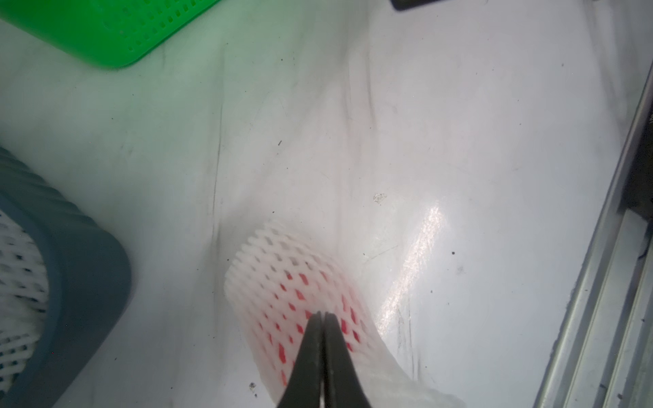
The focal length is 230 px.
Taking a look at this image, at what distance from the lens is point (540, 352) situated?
7.09 inches

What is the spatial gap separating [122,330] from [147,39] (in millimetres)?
199

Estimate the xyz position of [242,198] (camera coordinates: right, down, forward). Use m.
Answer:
(-0.063, 0.000, 0.178)

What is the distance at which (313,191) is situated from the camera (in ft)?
0.601

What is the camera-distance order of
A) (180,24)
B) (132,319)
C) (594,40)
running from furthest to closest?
(594,40)
(180,24)
(132,319)

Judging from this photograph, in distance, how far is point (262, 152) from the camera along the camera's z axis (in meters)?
0.184

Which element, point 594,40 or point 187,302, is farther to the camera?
point 594,40

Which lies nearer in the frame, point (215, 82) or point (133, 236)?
point (133, 236)

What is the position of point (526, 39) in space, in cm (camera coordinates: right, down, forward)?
(19.8, -14.6, 22.3)

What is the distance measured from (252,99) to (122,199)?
121mm

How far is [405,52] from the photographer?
0.687 ft

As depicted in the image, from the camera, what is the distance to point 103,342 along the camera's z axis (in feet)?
0.511

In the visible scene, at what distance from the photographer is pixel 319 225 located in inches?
7.08

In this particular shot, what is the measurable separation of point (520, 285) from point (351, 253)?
0.464ft

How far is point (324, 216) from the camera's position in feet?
0.595

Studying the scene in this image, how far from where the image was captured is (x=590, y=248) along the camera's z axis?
0.196 metres

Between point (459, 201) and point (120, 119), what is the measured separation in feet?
0.920

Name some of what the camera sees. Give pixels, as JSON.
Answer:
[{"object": "mesh", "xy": [301, 282]}]
